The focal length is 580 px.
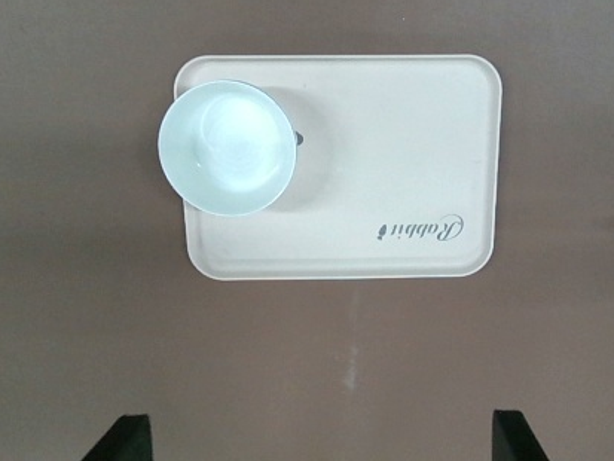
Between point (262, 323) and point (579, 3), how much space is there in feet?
1.456

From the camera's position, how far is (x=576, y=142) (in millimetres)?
541

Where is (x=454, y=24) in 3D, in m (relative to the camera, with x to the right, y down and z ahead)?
(0.136, -0.191, 0.515)

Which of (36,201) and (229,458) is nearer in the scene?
(36,201)

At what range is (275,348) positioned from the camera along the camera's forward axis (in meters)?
0.628

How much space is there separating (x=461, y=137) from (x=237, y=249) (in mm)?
250

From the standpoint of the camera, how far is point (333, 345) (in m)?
0.622

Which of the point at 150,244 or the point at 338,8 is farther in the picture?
the point at 150,244

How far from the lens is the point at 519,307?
1.957ft

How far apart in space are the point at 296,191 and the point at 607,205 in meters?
0.315

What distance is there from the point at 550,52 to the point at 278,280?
34.9cm

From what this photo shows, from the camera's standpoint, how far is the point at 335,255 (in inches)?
23.24

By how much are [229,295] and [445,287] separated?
225 mm

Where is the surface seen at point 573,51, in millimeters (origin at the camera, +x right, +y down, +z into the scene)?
(251, -169, 515)

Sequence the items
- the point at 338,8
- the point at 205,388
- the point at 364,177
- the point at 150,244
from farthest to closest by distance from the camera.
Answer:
the point at 205,388, the point at 150,244, the point at 364,177, the point at 338,8

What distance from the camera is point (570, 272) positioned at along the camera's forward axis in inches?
22.90

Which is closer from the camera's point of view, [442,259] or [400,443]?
[442,259]

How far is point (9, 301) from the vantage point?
2.063ft

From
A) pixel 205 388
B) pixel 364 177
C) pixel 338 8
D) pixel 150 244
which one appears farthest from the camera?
pixel 205 388

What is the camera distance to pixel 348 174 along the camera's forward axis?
564 mm

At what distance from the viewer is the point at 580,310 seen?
59.4 centimetres

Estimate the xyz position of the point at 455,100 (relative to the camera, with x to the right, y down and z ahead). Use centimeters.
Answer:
(14.2, -12.4, 53.5)

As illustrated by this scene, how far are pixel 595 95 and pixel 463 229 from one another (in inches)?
7.17
